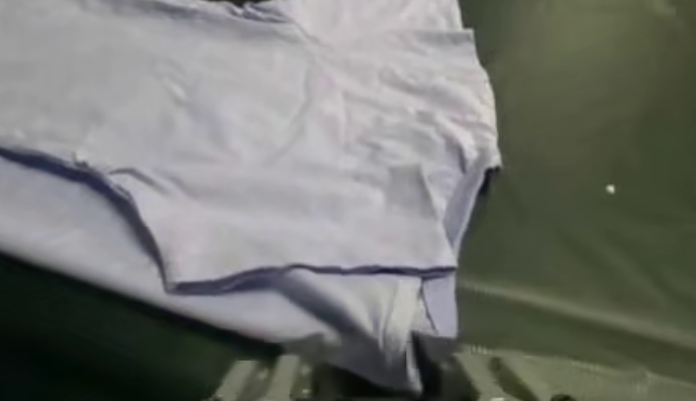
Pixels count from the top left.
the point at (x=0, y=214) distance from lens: 31 centimetres
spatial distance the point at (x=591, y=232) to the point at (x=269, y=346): 20 centimetres
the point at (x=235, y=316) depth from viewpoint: 26 centimetres
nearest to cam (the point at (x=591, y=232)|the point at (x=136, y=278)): The point at (x=136, y=278)
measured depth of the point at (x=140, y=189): 32 centimetres
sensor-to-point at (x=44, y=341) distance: 27 centimetres
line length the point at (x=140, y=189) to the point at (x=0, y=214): 8 centimetres
